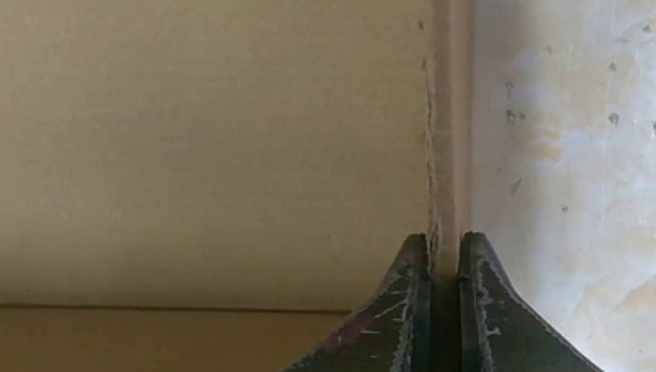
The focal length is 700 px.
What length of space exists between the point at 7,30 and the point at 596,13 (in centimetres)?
14.4

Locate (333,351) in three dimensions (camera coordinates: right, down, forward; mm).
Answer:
(1, 20, 87)

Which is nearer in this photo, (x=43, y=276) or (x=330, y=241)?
(x=330, y=241)

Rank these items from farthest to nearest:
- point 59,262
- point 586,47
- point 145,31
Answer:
point 59,262
point 145,31
point 586,47

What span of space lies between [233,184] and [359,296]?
4.3 cm

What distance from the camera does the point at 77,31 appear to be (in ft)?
0.60

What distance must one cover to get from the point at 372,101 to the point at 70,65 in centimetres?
7.6

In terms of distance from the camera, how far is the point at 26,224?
203mm

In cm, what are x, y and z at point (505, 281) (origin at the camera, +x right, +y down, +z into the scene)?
(2.9, 1.6, 11.1)

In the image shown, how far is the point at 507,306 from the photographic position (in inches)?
3.89

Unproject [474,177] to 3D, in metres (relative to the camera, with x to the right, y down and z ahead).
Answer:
(0.037, -0.002, 0.174)

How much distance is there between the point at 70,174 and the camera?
19.6 cm

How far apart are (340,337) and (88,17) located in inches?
4.84

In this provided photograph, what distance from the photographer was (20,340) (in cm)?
20.0

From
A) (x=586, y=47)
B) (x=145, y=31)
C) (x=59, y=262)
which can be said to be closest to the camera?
(x=586, y=47)

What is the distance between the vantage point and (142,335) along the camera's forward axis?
193 millimetres

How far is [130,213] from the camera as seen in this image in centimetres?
19.4

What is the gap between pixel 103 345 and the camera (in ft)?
0.63

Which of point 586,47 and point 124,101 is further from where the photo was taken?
point 124,101

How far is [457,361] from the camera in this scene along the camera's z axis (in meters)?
0.12

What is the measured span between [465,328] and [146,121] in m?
0.12

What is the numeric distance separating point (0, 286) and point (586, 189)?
6.25 inches
